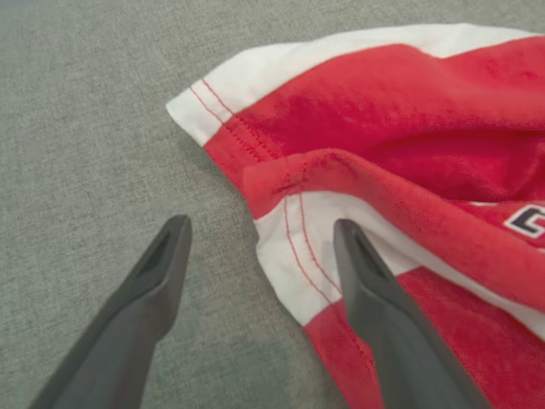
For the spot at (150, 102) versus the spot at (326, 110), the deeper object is the spot at (150, 102).
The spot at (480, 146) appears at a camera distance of 12.3 centimeters.
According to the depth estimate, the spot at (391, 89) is 12.0 centimeters from the camera.
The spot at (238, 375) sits 11.9 centimeters from the camera.
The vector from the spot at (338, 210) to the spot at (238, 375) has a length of 6.4 centimeters.
